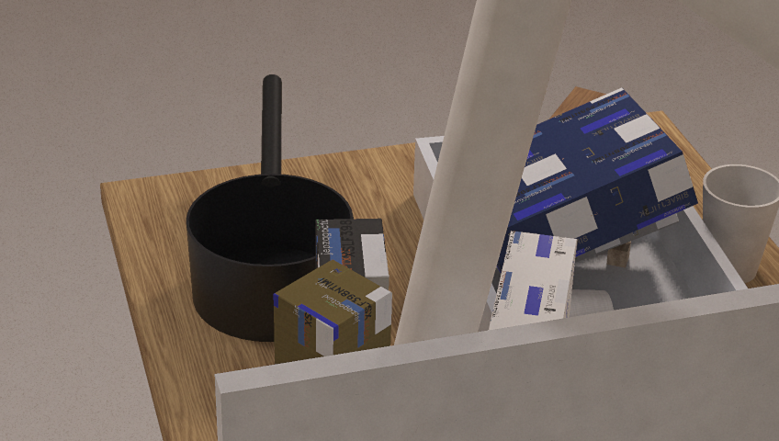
In this image, is the cup located at (740, 221) over 2 feet away from the camera?
Options: No | Yes
=> Yes
In this image, is the pot located at (256, 234) over 11 feet away from the camera?
Options: Yes | No
=> No
In this image, is the cube located at (619, 255) over 4 feet away from the camera?
Options: Yes | No
=> Yes
In this image, is the box located at (599, 175) over 7 feet away from the camera?
Options: No | Yes
=> No
In this image, is point (602, 265) over 9 feet away from the camera?
Options: No | Yes
=> No
In this image, is point (674, 230) over 7.3 feet away from the camera?
Options: No | Yes
=> No
